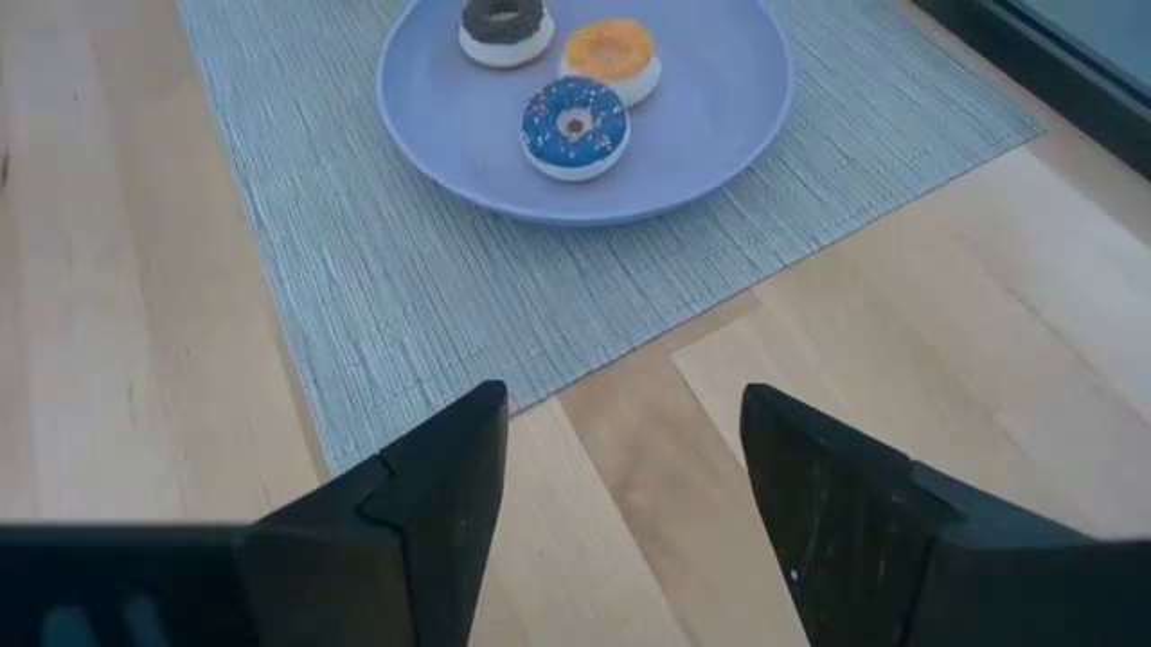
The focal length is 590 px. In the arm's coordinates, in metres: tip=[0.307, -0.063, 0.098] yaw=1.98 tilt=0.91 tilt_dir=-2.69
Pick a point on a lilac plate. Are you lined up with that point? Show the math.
Lilac plate: pixel (709, 117)
Where the gripper would land if it went straight down: (621, 540)
Gap right in the image ≈ 0.050 m
Gap up in the image ≈ 0.196 m
Image right, in the arm's axes = (cos(yaw), sin(yaw)) = (cos(1.98), sin(1.98)) = (-0.398, 0.917)
Image up, in the arm's axes = (-sin(yaw), cos(yaw)) = (-0.917, -0.398)
Move = gap right × image right + gap up × image up = 0.050 × (-0.398, 0.917) + 0.196 × (-0.917, -0.398) = (-0.200, -0.032) m
Goal = tip + move = (0.307, -0.063) + (-0.200, -0.032) = (0.107, -0.095) m
Length of the move = √((-0.200)² + (-0.032)²) = 0.203 m
Lined up (within 0.02 m)? 0.203 ≥ 0.02, so no
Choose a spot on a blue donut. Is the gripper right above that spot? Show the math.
Blue donut: pixel (572, 132)
Where the gripper would land if it went straight down: (621, 540)
Gap right in the image ≈ -0.016 m
Gap up in the image ≈ 0.168 m
Image right, in the arm's axes = (cos(yaw), sin(yaw)) = (cos(1.98), sin(1.98)) = (-0.398, 0.917)
Image up, in the arm's axes = (-sin(yaw), cos(yaw)) = (-0.917, -0.398)
Move = gap right × image right + gap up × image up = -0.016 × (-0.398, 0.917) + 0.168 × (-0.917, -0.398) = (-0.148, -0.082) m
Goal = tip + move = (0.307, -0.063) + (-0.148, -0.082) = (0.159, -0.145) m
Length of the move = √((-0.148)² + (-0.082)²) = 0.169 m
Lined up (within 0.02 m)? 0.169 ≥ 0.02, so no
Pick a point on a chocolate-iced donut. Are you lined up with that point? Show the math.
Chocolate-iced donut: pixel (517, 35)
Where the gripper would land if it went straight down: (621, 540)
Gap right in the image ≈ -0.044 m
Gap up in the image ≈ 0.239 m
Image right, in the arm's axes = (cos(yaw), sin(yaw)) = (cos(1.98), sin(1.98)) = (-0.398, 0.917)
Image up, in the arm's axes = (-sin(yaw), cos(yaw)) = (-0.917, -0.398)
Move = gap right × image right + gap up × image up = -0.044 × (-0.398, 0.917) + 0.239 × (-0.917, -0.398) = (-0.202, -0.135) m
Goal = tip + move = (0.307, -0.063) + (-0.202, -0.135) = (0.105, -0.198) m
Length of the move = √((-0.202)² + (-0.135)²) = 0.243 m
Lined up (within 0.02 m)? 0.243 ≥ 0.02, so no
